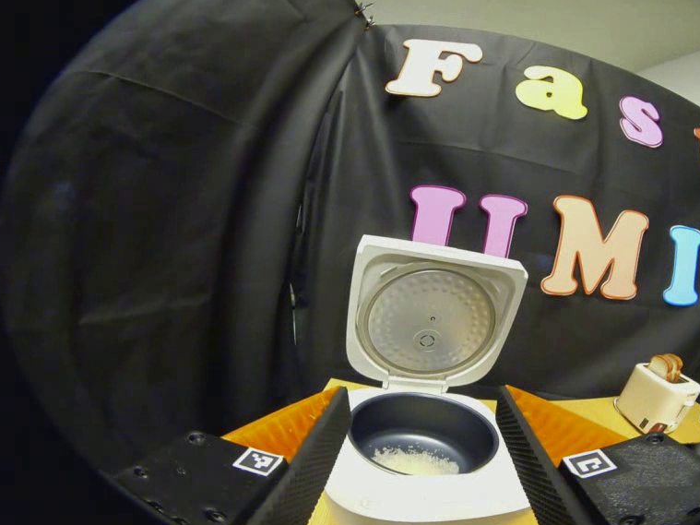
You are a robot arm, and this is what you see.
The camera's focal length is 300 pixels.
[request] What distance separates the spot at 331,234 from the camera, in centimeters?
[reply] roughly 75.0 centimeters
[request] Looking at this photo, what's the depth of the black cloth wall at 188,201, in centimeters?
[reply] roughly 43.7 centimeters
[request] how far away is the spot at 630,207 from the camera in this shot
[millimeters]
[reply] roughly 529 millimeters
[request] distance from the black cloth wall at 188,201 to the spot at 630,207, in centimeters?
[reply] roughly 105.1 centimeters
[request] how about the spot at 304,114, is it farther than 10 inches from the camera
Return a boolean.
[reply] true
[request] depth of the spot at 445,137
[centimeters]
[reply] roughly 72.2 centimeters
